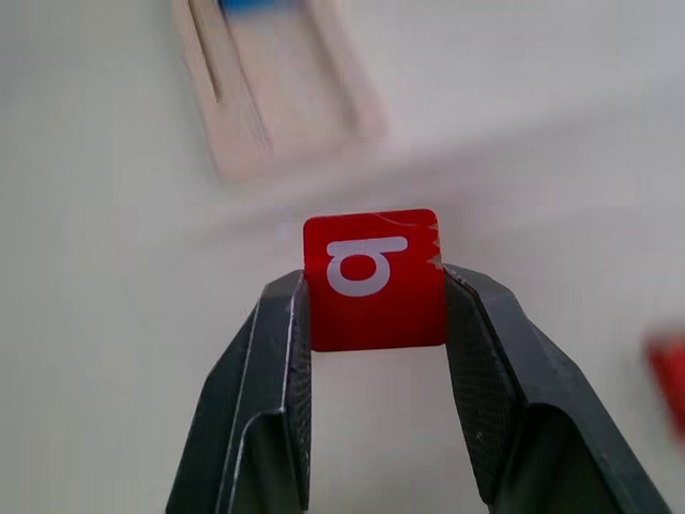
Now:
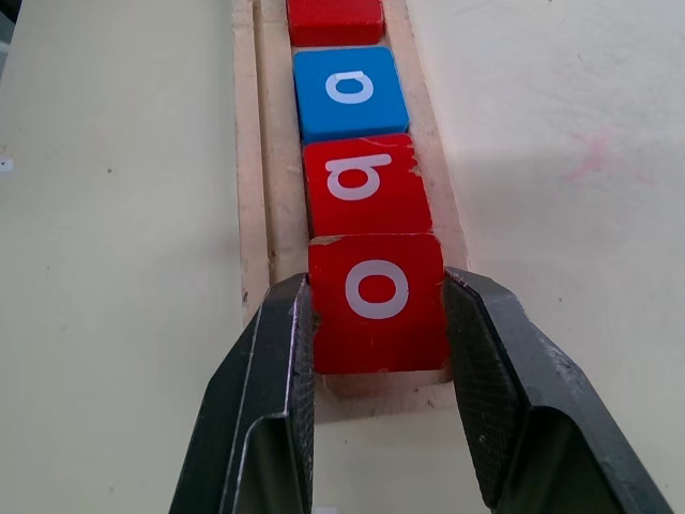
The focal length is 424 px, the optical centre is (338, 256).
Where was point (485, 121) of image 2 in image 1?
out of view
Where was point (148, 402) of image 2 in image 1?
[136, 177]
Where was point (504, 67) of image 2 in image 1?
out of view
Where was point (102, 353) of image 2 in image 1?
[97, 158]
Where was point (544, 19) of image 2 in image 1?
out of view
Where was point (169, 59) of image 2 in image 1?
out of view
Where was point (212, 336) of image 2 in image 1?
[172, 130]
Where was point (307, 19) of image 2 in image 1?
out of view
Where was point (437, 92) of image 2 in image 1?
out of view
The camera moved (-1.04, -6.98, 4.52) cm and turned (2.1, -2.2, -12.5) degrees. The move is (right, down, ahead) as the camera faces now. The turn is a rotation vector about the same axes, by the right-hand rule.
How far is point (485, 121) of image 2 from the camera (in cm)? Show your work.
Match in image 1: out of view, so can't triangulate
Depth ~ 13.5 cm
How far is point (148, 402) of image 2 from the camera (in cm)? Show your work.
Match in image 1: (136, 177)
Lens distortion: small
Without the rotation = (136, 177) rotated by (-2.1, 2.2, 12.5) degrees = (177, 155)
Disparity in y = 155 - 402 = -247 px
Pixels from centre = 155 - 256 = -101 px
Depth = (focal length * move down - pixels from centre * move ahead) / disparity = (424 * (-6.98) - (-101) * 4.52) / (-247) = (-2959.52 - (-456.52)) / (-247) = -2503 / (-247) = 10.1 cm
